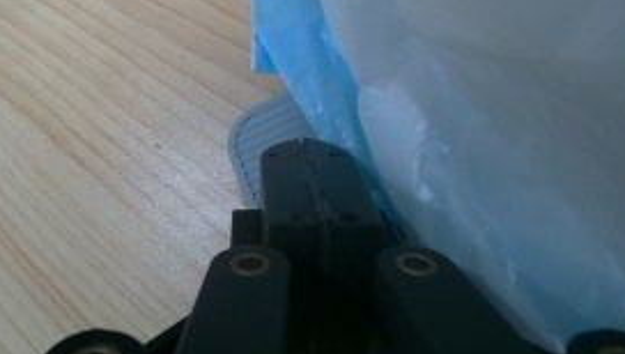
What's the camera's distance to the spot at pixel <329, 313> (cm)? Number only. 7.9
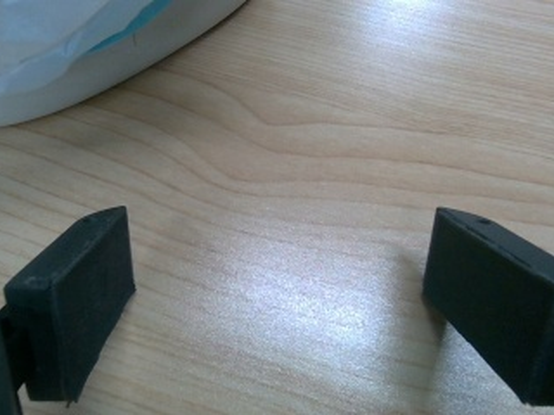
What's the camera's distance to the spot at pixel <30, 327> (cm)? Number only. 5.8
